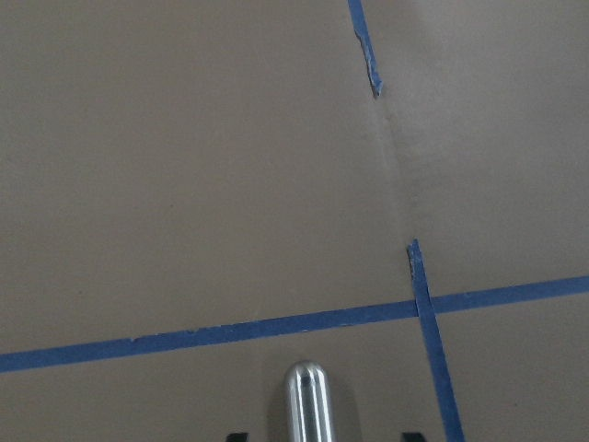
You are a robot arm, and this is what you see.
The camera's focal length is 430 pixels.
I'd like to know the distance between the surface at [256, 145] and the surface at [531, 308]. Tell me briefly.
Roughly 19.5 cm.
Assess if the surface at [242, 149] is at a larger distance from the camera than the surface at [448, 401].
Yes.
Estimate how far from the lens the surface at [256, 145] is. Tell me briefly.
I'd say 28.0 cm.
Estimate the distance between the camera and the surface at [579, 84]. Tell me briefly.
I'd say 30.8 cm.
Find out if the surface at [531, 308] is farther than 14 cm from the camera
Yes.
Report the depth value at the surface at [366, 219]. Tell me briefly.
Close to 26.7 cm.
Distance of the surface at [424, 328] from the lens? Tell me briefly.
Looks like 24.7 cm.
